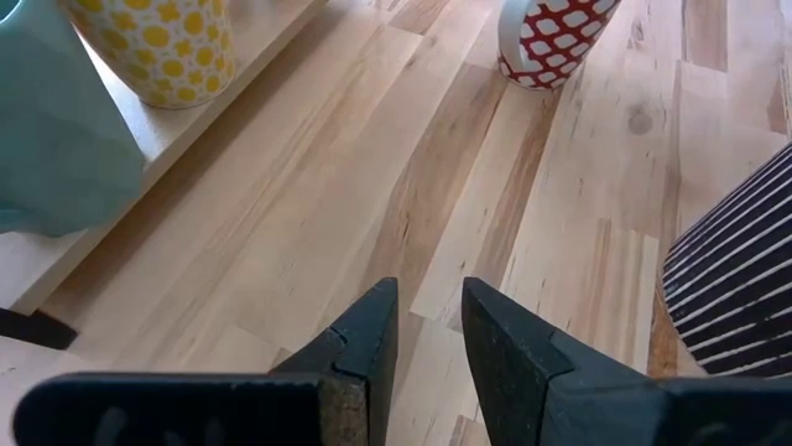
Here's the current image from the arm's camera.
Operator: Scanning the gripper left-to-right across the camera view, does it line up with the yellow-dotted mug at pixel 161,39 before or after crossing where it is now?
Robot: Before.
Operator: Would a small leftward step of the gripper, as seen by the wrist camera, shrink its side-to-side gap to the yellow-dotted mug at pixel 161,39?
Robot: Yes.
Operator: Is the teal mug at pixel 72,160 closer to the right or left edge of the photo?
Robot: Left.
